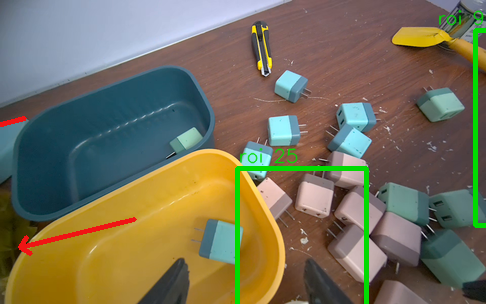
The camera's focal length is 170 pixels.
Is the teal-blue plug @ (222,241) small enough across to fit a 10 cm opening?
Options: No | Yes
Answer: Yes
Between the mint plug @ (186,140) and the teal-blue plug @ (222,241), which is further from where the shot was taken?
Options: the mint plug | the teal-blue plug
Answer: the mint plug
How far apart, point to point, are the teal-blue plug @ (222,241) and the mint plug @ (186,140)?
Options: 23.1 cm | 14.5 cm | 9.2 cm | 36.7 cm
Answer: 14.5 cm
